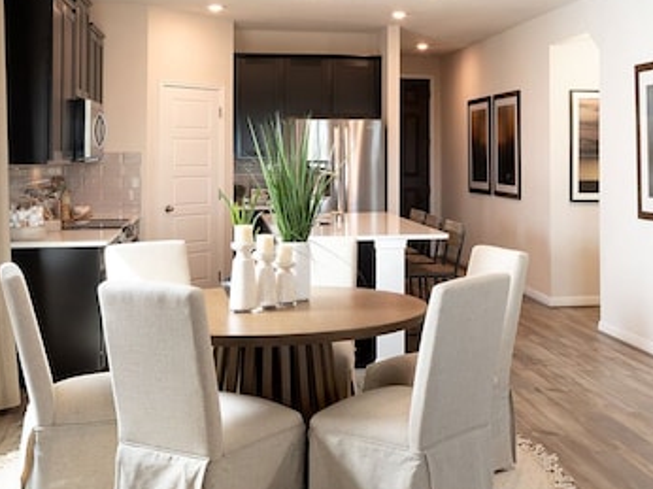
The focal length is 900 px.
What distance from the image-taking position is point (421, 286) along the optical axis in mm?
7018

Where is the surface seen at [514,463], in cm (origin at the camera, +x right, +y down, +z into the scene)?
(80, 93, 380)

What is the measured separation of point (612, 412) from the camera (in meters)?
4.62

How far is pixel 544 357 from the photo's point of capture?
19.4 ft

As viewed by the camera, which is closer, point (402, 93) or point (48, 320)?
point (48, 320)

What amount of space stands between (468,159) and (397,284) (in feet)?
15.9

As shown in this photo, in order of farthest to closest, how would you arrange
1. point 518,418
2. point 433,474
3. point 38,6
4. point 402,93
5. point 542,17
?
point 402,93 → point 542,17 → point 38,6 → point 518,418 → point 433,474

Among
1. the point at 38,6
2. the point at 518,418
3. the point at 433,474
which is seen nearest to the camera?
the point at 433,474

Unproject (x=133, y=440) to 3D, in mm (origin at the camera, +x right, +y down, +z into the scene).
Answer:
(-610, 623, 2973)

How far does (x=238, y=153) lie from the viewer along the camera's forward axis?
346 inches

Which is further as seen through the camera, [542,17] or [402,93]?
[402,93]

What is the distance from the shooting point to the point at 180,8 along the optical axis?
7.73 meters

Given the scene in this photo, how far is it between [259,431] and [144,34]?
5.34 meters

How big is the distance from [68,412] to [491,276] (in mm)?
1573

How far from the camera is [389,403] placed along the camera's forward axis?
3.18 meters

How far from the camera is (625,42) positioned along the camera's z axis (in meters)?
6.09

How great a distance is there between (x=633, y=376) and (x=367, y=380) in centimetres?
229

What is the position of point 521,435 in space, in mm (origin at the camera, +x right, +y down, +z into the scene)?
(929, 905, 4260)

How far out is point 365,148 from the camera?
341 inches

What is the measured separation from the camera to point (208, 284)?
8340 millimetres

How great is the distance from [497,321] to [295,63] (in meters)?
6.23

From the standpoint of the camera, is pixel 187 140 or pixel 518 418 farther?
pixel 187 140

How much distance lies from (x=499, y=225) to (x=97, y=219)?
404 centimetres
